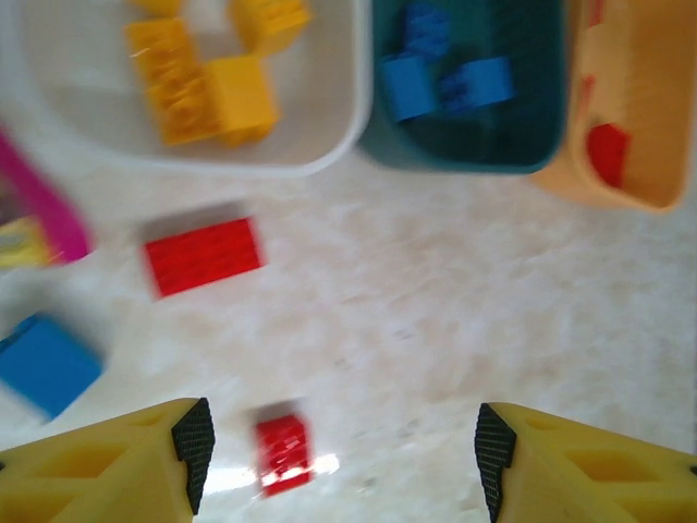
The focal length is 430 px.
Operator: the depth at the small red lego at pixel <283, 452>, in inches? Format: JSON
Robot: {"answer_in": 10.4}
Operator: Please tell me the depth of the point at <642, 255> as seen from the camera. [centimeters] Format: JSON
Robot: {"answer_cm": 46.3}
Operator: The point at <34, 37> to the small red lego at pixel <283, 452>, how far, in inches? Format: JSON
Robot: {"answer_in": 10.6}
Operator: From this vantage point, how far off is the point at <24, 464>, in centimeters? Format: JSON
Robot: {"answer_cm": 6.3}
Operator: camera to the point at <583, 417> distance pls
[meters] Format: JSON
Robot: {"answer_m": 0.421}
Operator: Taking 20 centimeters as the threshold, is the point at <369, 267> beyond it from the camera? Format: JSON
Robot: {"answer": true}
